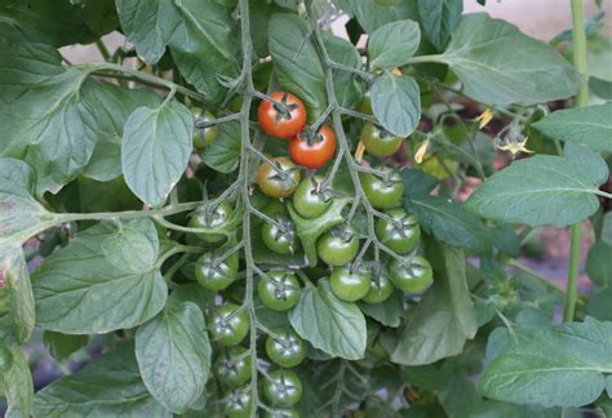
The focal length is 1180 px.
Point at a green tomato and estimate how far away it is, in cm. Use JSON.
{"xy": [398, 231], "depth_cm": 68.0}
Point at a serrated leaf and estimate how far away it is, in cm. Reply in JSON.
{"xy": [541, 190], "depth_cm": 63.3}
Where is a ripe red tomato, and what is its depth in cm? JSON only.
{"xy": [282, 115], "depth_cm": 65.5}
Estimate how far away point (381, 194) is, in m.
0.679
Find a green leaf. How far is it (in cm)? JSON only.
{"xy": [506, 63], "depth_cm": 72.9}
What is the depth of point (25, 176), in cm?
61.7
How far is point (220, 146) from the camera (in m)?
0.679
